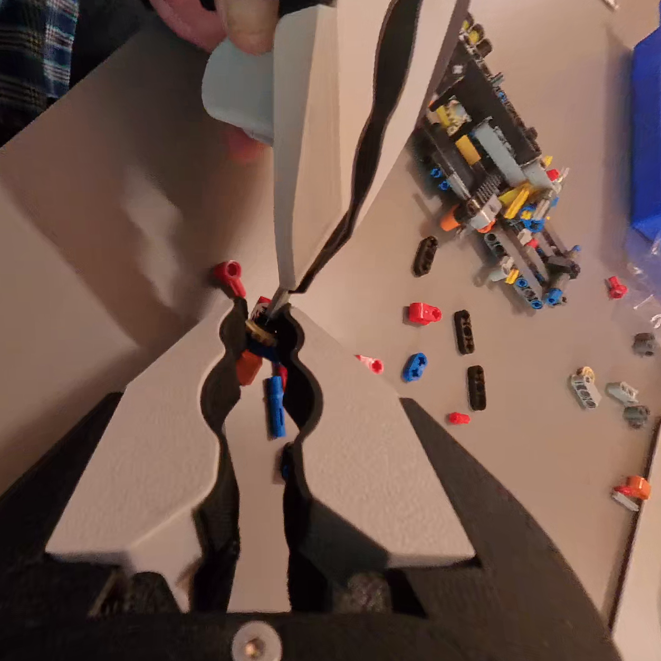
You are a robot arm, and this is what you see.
Point [510, 515] is at a depth of 74mm.
Point [400, 26] is at a depth of 129mm.
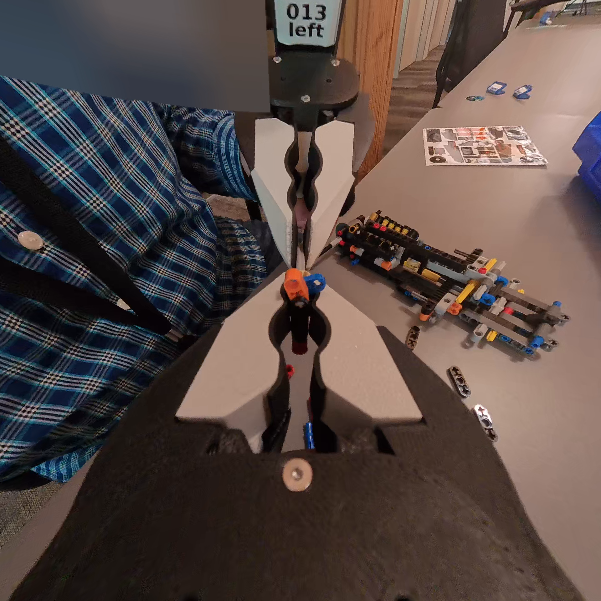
Point [393, 229] is at a depth of 267mm.
Point [92, 117] is at a depth of 164mm.
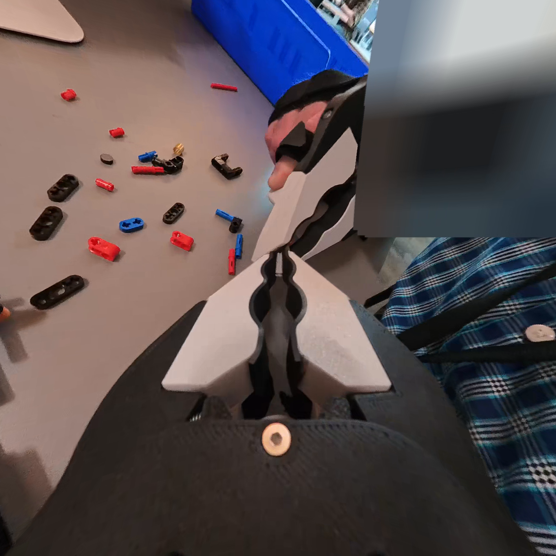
Point [217, 258] is at a depth of 186mm.
Point [538, 451] is at a depth of 101mm.
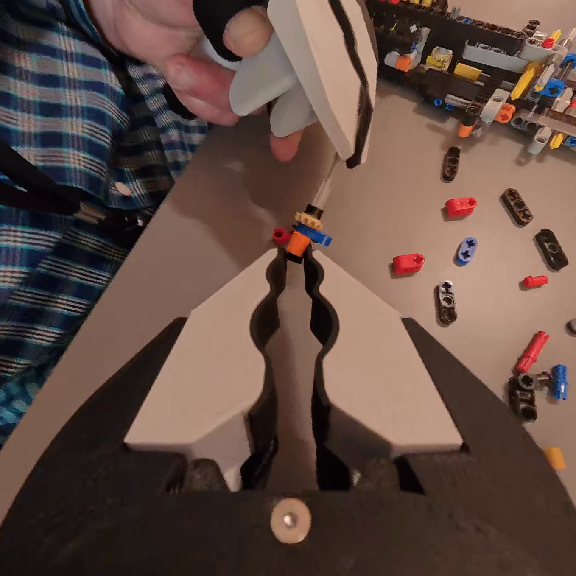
Point [38, 286] is at a depth of 193mm.
Point [6, 312] is at a depth of 184mm.
